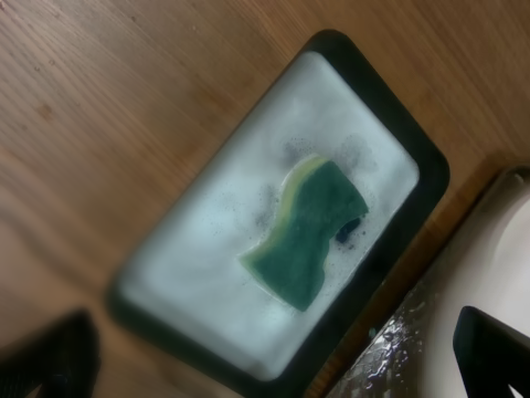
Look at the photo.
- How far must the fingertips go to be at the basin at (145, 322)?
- 0.227 metres
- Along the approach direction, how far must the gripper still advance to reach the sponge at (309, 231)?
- 0.185 metres
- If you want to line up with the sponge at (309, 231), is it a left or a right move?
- right
